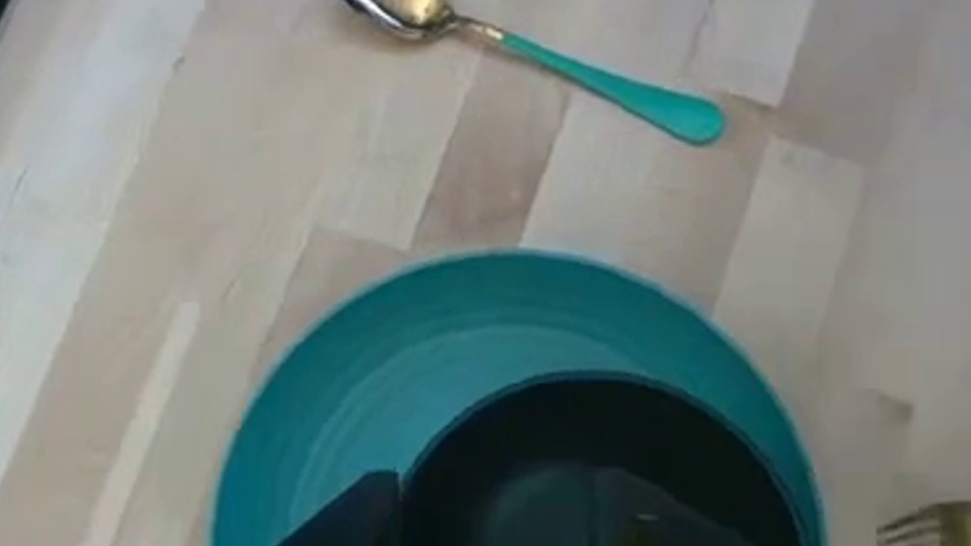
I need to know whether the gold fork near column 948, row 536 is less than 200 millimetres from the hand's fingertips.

No.

